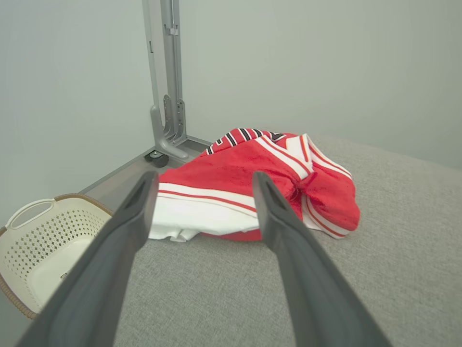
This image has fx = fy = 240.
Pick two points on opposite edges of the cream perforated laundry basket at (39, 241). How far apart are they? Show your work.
True size ≈ 26.0 cm
Endpoints: (3, 291), (76, 193)
Size in pixels = sqrt((76 - 3)^2 + (291 - 193)^2) = 122 px
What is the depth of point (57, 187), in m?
0.655
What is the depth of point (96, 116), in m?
0.687
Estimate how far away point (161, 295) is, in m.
0.207
